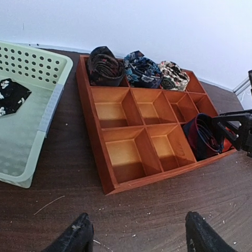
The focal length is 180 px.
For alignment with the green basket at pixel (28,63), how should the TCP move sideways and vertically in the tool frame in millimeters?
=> 198 left / 88 up
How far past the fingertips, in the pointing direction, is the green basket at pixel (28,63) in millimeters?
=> 217
